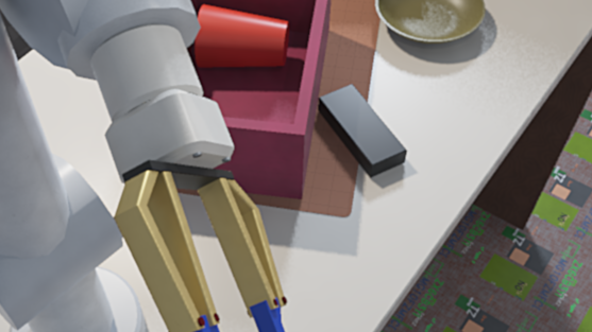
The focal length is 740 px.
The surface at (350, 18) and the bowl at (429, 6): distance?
11.6 centimeters

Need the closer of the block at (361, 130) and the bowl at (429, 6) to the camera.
the block

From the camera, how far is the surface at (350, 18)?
108.1 centimeters

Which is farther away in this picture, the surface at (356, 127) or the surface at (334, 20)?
the surface at (334, 20)

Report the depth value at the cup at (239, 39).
95.3 centimeters

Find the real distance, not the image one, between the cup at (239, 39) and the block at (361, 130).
19.8 centimeters

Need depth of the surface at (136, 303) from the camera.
75.7 centimeters

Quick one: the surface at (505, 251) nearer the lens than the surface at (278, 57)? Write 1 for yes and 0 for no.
0

